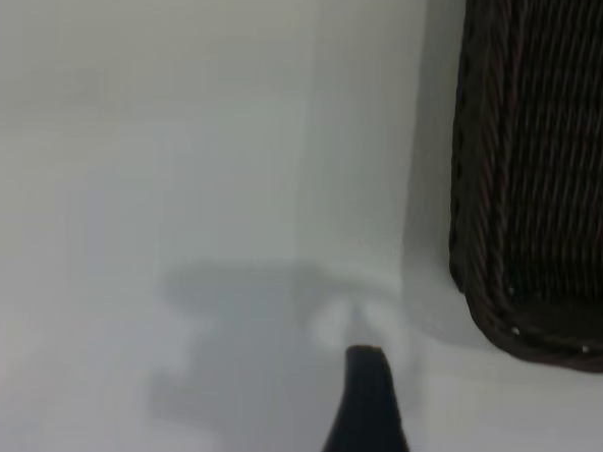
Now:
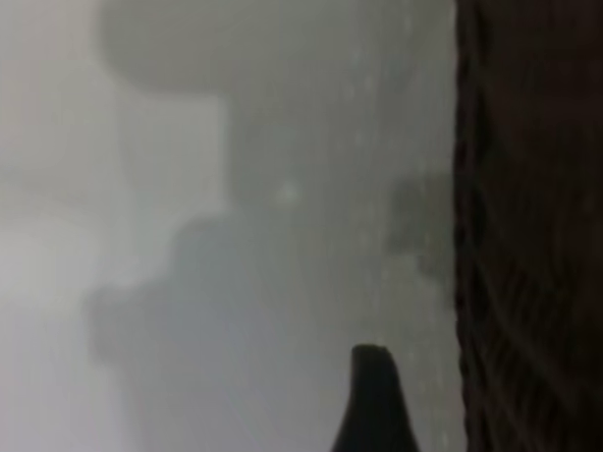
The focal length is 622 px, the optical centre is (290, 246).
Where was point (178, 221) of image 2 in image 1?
[339, 79]
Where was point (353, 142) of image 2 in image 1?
[426, 60]
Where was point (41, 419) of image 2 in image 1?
[253, 160]
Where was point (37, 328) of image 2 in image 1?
[263, 115]
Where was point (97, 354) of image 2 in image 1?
[287, 134]
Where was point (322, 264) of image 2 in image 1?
[402, 113]
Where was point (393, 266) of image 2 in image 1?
[437, 121]
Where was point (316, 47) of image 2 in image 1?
[415, 17]
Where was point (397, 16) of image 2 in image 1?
[453, 12]
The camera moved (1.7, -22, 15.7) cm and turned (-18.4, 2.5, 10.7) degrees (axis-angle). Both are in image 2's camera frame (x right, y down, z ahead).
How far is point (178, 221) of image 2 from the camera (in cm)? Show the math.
In image 1: (339, 79)
Lens distortion: small
With the camera's turn undone = (339, 79) rotated by (18.4, -2.5, -10.7) degrees = (260, -168)
Parallax in y = -168 − 221 = -389 px
Pixels from centre = -168 − 246 = -414 px
Depth = (focal length × move down − pixels from centre × move ahead) ÷ parallax = (622 × (-22) − (-414) × 15.7) ÷ (-389) = (-13684 − (-6499.8)) ÷ (-389) = -7184.2 ÷ (-389) = 18.5 cm
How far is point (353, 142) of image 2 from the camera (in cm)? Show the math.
In image 1: (426, 60)
Lens distortion: small
With the camera's turn undone = (426, 60) rotated by (18.4, -2.5, -10.7) degrees = (355, -212)
Parallax in y = -212 − 142 = -354 px
Pixels from centre = -212 − 246 = -458 px
Depth = (focal length × move down − pixels from centre × move ahead) ÷ parallax = (622 × (-22) − (-458) × 15.7) ÷ (-354) = (-13684 − (-7190.6)) ÷ (-354) = -6493.4 ÷ (-354) = 18.3 cm
